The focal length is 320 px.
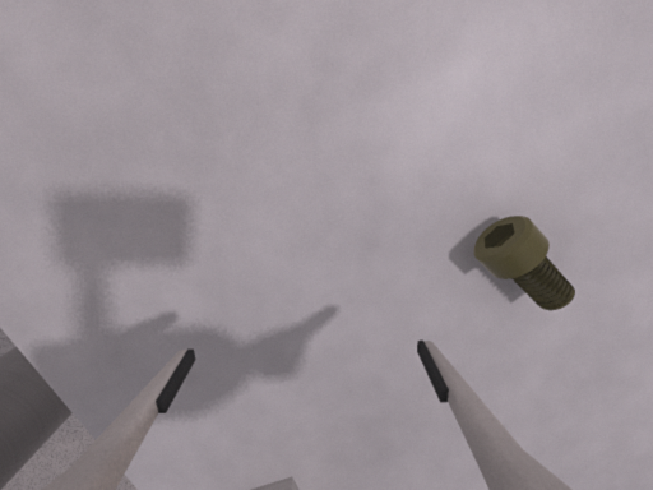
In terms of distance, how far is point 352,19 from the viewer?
0.480ft

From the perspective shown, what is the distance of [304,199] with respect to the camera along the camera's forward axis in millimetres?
168

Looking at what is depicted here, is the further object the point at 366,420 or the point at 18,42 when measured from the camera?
the point at 366,420

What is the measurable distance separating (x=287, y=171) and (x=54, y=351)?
17.4 cm

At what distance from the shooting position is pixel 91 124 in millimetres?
154

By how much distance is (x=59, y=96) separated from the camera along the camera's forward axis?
150 millimetres

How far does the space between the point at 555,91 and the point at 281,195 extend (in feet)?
0.483

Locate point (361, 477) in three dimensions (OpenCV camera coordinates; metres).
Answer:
(0.025, 0.163, 0.223)

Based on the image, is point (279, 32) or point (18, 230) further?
point (18, 230)

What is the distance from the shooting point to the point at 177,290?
17.9 centimetres

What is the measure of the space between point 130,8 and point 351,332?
19.5cm

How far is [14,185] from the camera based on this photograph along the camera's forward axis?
0.161m

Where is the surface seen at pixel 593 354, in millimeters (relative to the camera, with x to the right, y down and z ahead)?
(170, 69, 202)

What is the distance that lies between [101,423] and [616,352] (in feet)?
1.086

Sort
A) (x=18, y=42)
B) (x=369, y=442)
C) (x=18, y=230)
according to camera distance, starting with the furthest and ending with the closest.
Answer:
(x=369, y=442) → (x=18, y=230) → (x=18, y=42)

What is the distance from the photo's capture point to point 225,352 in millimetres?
191

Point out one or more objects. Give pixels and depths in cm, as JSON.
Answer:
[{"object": "bolt", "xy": [523, 259], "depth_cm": 14.9}]

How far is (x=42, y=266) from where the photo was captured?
173mm
